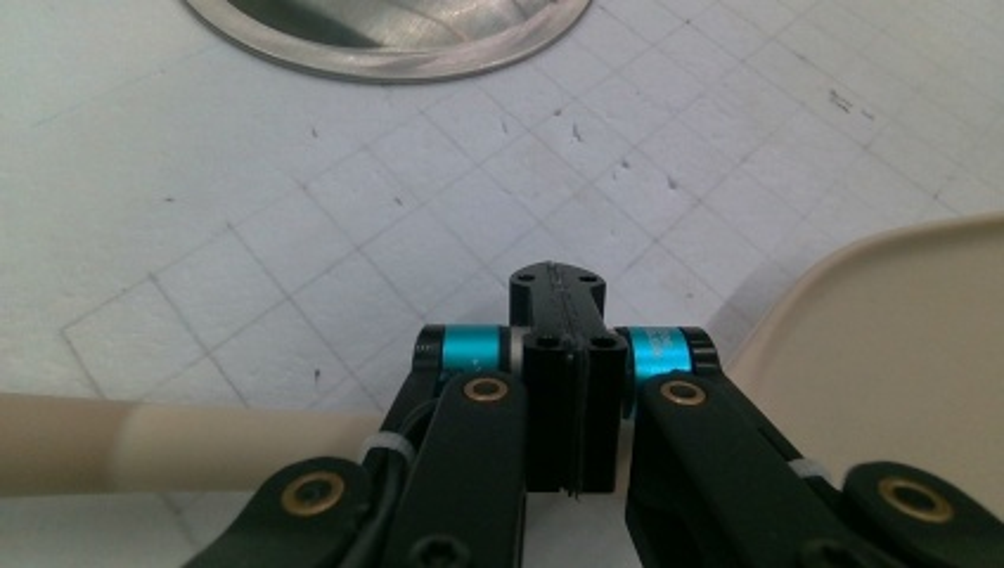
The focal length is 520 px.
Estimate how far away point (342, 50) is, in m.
0.15
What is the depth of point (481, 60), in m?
0.15
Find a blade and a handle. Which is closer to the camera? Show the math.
Blade: at (898, 341), depth: about 12.8 cm
Handle: at (178, 443), depth: about 8.2 cm
Comparison: 8.2 < 12.8
Closer: handle
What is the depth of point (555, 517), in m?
0.10
